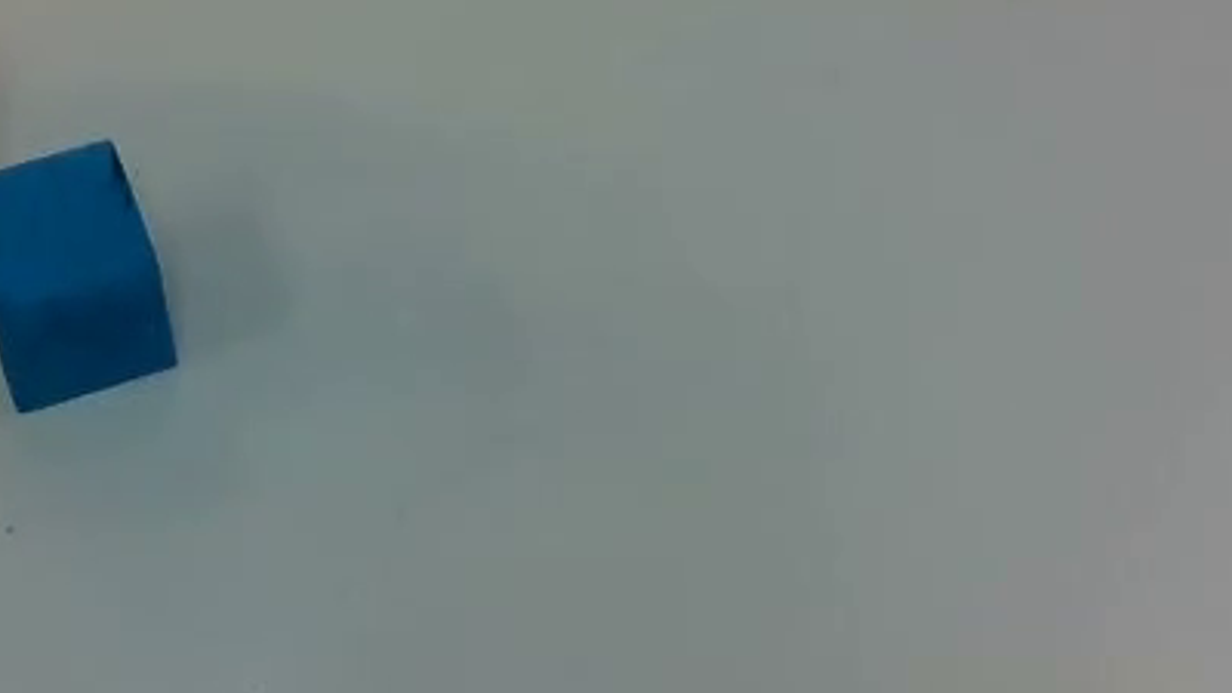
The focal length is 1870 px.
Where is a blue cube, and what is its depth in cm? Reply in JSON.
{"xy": [53, 232], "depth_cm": 51.4}
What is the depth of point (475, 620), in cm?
50.1
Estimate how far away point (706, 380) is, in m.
0.541
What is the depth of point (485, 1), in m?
0.626
